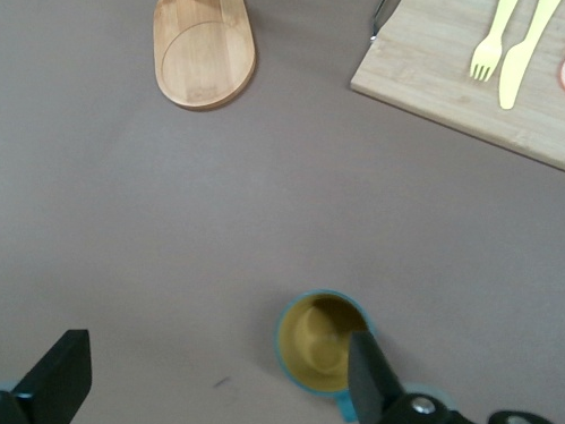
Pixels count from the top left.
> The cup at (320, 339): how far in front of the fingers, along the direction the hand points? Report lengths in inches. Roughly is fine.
10 inches
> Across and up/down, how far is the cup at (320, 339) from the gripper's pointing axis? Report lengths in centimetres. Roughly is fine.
right: 8 centimetres, then down: 11 centimetres
